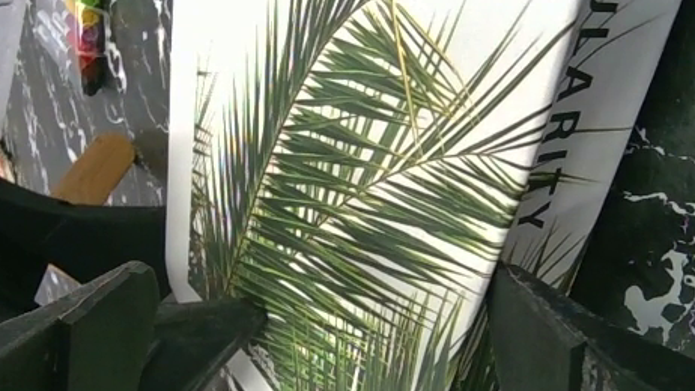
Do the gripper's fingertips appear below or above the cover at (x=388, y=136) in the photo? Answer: The gripper's fingertips appear below the cover at (x=388, y=136) in the photo.
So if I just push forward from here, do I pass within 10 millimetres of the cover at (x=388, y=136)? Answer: No.
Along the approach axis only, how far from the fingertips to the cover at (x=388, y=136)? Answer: The cover at (x=388, y=136) is 32 millimetres ahead.
